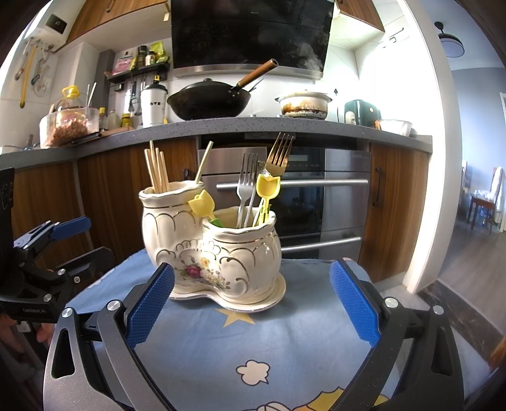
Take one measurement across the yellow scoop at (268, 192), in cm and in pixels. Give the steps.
True size ≈ 4.1 cm
Opposite edges: (268, 175), (268, 215)
Size in the image = 215 - 175 = 40 px
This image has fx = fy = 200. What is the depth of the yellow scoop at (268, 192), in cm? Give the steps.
Distance from the camera = focal length × true size / size in the image = 200 × 4.1 / 40 = 20.5 cm
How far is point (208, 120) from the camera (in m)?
0.481
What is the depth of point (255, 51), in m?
0.827
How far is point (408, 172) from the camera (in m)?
0.645
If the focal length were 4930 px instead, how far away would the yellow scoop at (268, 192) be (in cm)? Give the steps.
Distance from the camera = focal length × true size / size in the image = 4930 × 4.1 / 40 = 505.3 cm
